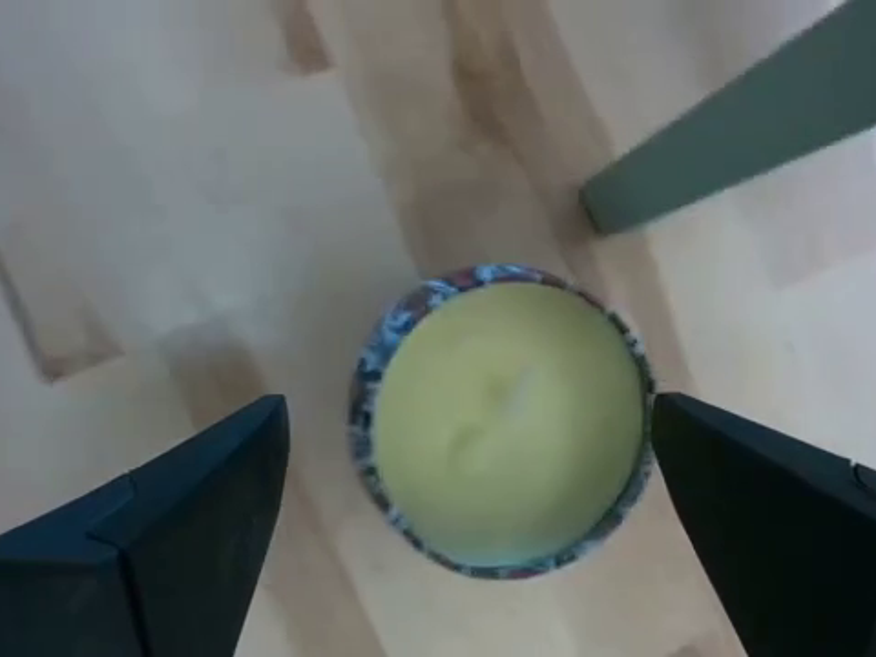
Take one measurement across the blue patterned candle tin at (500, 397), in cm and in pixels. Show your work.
True span ~ 5.9 cm
Opposite edges: (500, 265), (500, 579)
Span in pixels = 579 - 265 = 314 px
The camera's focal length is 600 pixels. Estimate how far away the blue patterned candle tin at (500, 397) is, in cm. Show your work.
Depth = focal length * true span / span in pixels = 600 * 5.9 / 314 = 11.3 cm
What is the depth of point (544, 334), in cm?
11.5
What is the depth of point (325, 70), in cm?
13.9
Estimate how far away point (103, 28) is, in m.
0.131
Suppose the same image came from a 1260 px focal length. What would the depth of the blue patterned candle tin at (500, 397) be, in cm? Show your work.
Depth = focal length * true span / span in pixels = 1260 * 5.9 / 314 = 23.7 cm
